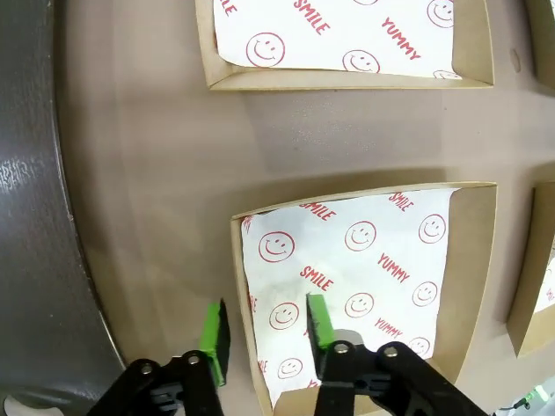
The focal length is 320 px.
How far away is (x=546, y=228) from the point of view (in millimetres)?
158

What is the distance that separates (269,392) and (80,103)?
0.668 feet

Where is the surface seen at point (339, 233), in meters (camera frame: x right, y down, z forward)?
(0.032, 0.013, 0.165)

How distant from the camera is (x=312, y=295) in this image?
0.15m

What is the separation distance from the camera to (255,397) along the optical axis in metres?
0.20

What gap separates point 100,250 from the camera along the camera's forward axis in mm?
159

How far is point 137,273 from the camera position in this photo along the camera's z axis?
0.16 m

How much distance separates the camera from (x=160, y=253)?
0.16 metres

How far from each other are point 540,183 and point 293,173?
0.611ft

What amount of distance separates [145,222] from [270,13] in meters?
0.12

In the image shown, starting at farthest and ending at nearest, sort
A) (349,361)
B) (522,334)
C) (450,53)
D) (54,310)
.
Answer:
(522,334) → (54,310) → (450,53) → (349,361)

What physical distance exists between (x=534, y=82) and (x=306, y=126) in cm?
16.9

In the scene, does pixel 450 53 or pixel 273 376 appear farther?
pixel 273 376

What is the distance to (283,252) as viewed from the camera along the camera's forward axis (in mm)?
163

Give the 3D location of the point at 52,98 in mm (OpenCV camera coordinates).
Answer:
(-114, -56, 127)

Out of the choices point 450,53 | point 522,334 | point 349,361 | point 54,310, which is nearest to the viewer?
point 349,361

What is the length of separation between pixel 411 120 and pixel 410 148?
0.050 ft

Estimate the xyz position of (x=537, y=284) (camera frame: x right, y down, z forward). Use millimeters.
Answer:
(183, 52, 166)

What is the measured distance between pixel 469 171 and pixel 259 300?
5.73 inches

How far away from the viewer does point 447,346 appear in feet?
0.60

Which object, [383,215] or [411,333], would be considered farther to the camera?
[411,333]

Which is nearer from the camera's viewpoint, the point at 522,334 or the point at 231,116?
the point at 231,116

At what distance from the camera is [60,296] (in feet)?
0.52
